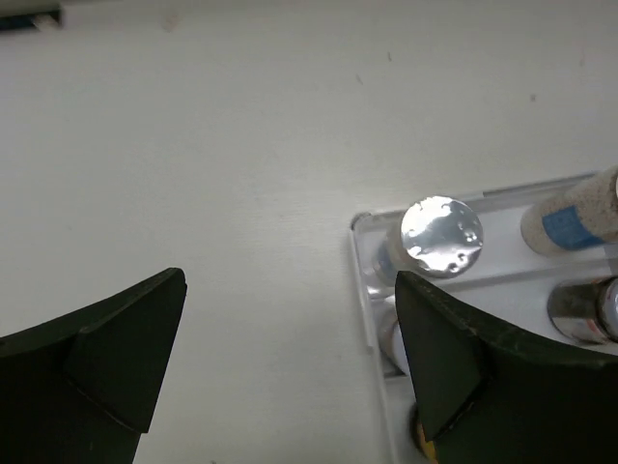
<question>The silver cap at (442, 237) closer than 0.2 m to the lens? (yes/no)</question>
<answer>No</answer>
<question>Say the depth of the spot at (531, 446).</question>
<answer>~0.065 m</answer>
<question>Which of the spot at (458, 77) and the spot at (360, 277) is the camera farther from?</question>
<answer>The spot at (458, 77)</answer>
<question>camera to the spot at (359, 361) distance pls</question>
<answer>~0.401 m</answer>
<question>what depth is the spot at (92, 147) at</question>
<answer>~0.474 m</answer>
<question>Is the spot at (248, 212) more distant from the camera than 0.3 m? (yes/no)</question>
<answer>Yes</answer>
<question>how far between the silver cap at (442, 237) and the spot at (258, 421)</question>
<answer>~0.278 m</answer>
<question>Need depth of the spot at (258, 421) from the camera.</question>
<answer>~0.398 m</answer>
